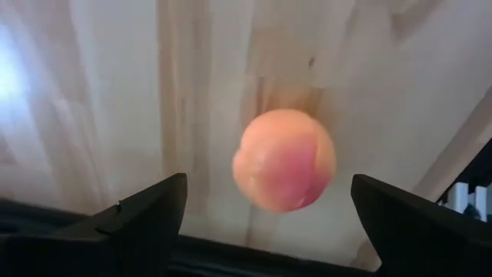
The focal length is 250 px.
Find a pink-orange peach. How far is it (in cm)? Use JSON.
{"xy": [284, 158], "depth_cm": 12.4}
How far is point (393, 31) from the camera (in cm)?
12.5
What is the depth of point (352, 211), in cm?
19.9
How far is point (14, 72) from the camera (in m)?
0.152
